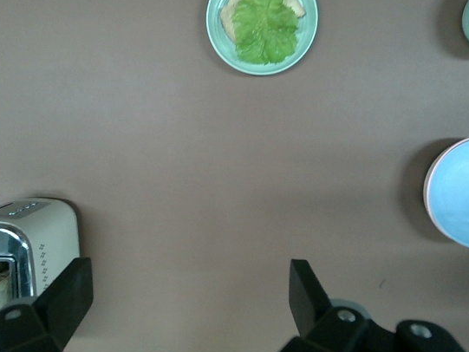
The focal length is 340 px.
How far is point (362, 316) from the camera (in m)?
0.104
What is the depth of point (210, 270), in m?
0.669
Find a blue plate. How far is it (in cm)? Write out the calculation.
Pixel: (456, 177)
Edges: (455, 144), (455, 240)
Span in pixels = 240 - 144 = 96 px
Real span ≈ 17.4 cm
Depth = focal length * real span / span in pixels = 340 * 17.4 / 96 = 61.6 cm
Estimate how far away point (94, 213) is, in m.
0.668
